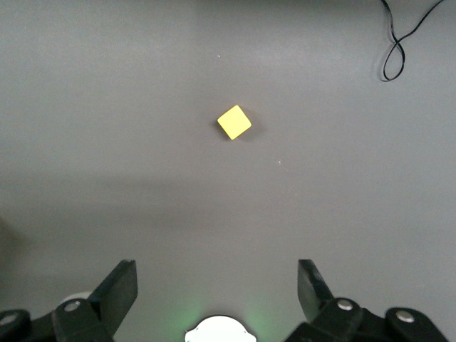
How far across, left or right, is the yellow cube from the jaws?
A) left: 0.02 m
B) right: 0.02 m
B
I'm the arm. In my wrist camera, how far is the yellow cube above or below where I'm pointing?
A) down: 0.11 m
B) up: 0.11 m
B
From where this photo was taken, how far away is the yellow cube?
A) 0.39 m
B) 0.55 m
B
